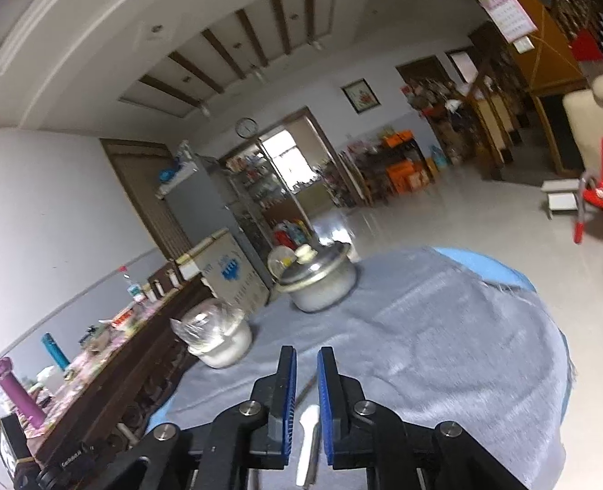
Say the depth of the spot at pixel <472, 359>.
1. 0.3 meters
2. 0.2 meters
1

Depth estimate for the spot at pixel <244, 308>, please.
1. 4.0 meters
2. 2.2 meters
2

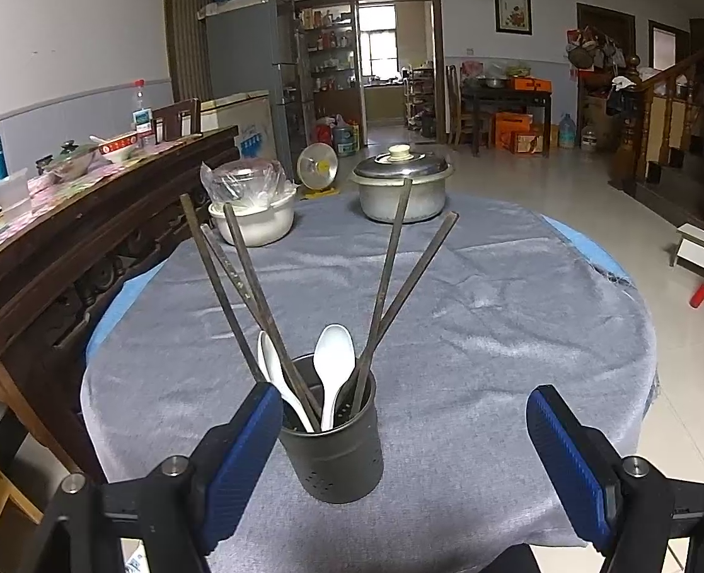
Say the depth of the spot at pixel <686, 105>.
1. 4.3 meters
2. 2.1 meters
2

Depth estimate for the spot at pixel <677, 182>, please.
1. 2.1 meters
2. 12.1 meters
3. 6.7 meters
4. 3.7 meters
1

